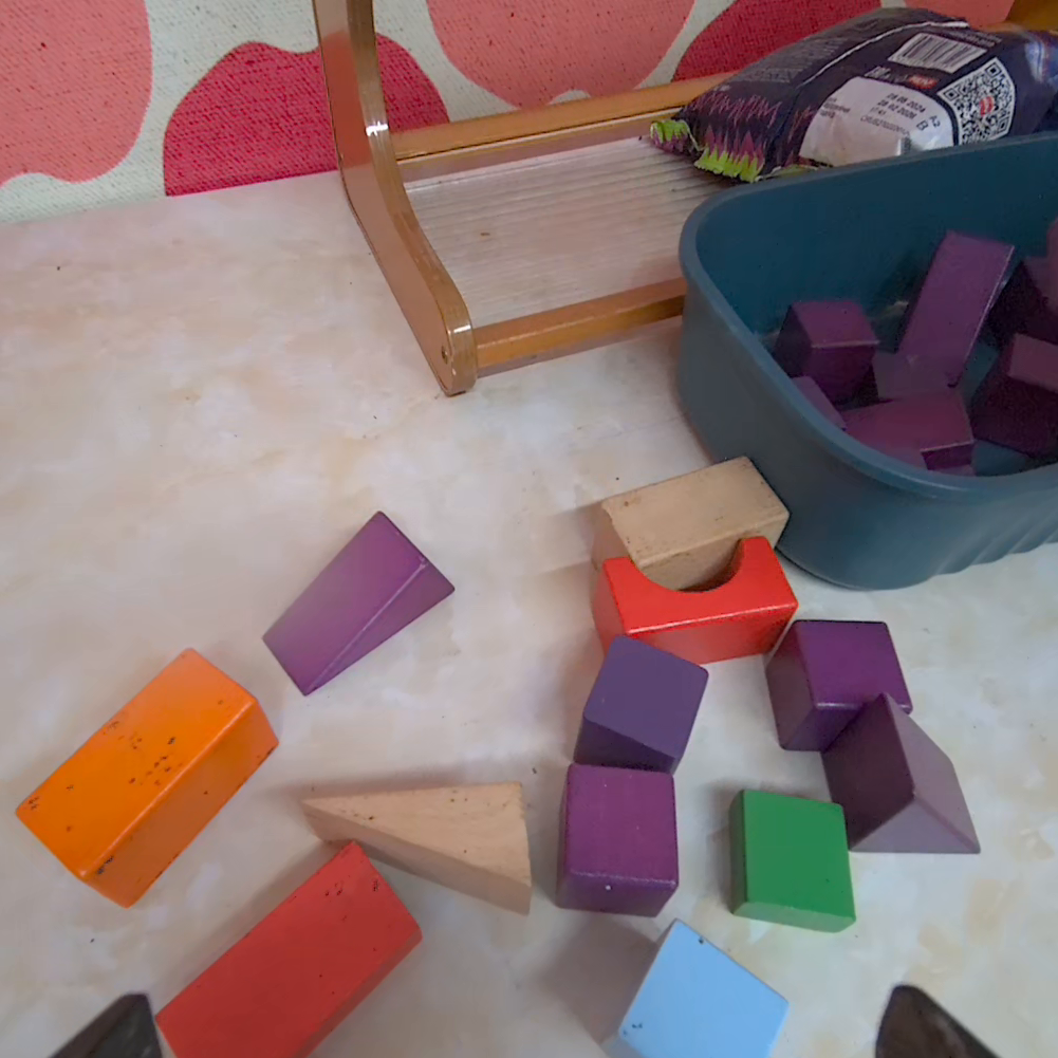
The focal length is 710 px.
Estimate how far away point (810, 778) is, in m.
0.224
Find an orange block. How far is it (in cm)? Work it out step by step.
Position in the image: (150, 776)
Opposite edges: (104, 726), (205, 828)
Size in the image = sqrt((205 - 104)^2 + (828 - 726)^2) = 144 px
Actual size: about 3.9 cm
Distance from the camera = focal length * actual size / size in the image = 710 * 3.9 / 144 = 19.2 cm
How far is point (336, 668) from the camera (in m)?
0.237
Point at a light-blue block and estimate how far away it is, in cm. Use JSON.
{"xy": [698, 1027], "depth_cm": 16.0}
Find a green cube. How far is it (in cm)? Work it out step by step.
Position in the image: (792, 862)
Opposite edges: (731, 861), (849, 861)
Size in the image = 849 - 731 = 118 px
Actual size: about 3.2 cm
Distance from the camera = focal length * actual size / size in the image = 710 * 3.2 / 118 = 19.3 cm
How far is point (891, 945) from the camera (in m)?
0.199
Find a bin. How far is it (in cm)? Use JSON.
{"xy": [879, 517], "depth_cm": 22.2}
